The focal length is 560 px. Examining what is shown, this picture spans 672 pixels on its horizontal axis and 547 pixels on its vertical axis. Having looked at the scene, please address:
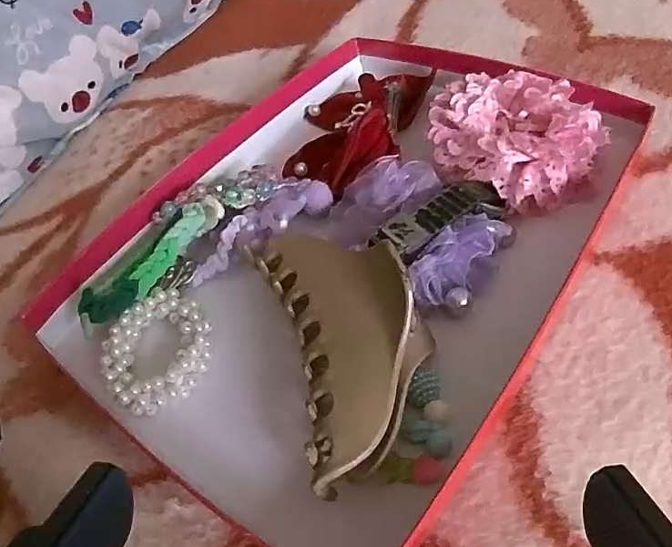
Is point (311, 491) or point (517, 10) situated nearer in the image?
point (311, 491)

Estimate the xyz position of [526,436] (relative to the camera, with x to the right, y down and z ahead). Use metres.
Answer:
(0.070, 0.059, 0.192)

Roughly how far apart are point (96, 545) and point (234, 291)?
18.2cm

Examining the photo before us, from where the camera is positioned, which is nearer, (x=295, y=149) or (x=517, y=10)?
(x=295, y=149)

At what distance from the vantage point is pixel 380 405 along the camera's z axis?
0.179m

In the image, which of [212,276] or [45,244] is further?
[45,244]

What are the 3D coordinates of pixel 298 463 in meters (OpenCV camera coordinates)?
(-0.014, 0.070, 0.199)

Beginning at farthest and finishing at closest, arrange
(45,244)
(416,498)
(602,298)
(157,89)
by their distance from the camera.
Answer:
(157,89), (45,244), (602,298), (416,498)

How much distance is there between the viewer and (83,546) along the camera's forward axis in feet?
0.263

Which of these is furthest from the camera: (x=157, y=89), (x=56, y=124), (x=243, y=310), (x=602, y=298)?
(x=157, y=89)

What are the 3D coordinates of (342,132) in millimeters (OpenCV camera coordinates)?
(4, -83, 324)

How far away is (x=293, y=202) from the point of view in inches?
10.63

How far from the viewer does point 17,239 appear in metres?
0.346

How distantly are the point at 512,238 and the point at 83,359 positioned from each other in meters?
0.210

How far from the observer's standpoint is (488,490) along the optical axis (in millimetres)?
180

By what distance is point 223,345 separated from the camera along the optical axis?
242 millimetres

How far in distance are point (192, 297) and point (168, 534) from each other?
0.118 metres

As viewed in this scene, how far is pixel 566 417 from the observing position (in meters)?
0.195

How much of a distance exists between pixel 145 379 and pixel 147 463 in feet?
0.142

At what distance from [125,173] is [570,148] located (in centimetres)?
28.0

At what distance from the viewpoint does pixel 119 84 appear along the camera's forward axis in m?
0.451

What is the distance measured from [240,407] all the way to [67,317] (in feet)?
0.384

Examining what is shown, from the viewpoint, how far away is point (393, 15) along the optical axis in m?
0.425
